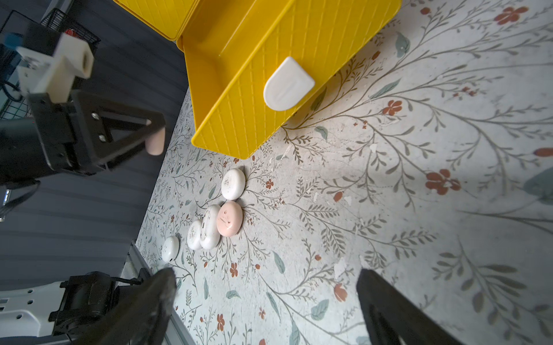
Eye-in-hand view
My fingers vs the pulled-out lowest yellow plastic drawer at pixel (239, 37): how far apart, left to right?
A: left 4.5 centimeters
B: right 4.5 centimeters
A
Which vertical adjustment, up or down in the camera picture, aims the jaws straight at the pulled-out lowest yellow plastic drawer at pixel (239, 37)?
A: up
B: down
A
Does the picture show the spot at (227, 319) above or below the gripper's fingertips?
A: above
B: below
B
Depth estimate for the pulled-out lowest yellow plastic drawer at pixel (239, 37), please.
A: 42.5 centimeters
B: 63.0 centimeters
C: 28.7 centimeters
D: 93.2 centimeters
C
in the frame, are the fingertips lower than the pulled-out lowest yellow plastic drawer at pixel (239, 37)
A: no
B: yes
B
